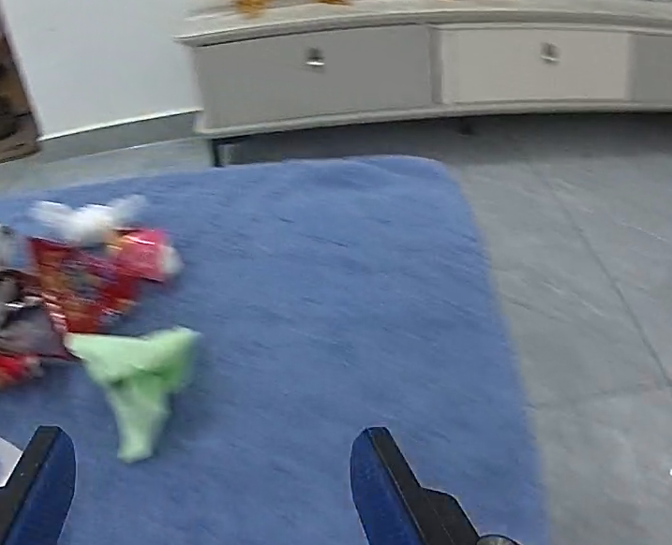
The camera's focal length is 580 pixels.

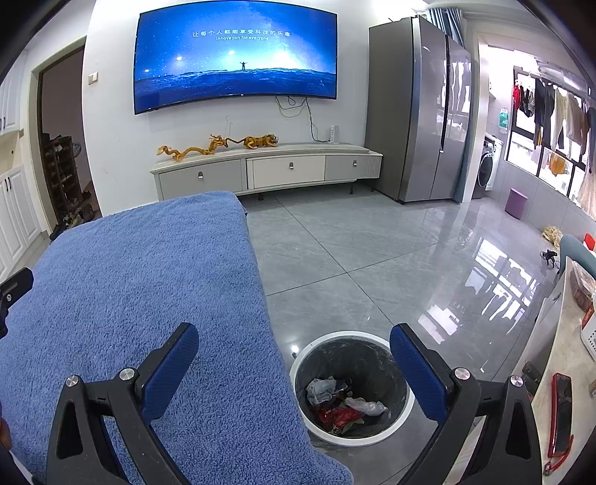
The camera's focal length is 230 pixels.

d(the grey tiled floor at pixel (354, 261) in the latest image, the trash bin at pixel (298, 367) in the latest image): 812 mm
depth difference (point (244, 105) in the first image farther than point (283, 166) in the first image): 900 mm
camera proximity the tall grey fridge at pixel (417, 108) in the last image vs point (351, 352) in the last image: point (351, 352) in the last image
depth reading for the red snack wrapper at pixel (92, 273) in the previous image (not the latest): 355 mm
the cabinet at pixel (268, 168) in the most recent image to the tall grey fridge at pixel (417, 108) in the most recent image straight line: 1247 mm
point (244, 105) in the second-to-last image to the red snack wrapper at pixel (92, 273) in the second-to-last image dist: 1162 mm
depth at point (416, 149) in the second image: 1472 mm
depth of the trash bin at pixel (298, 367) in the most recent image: 400 mm
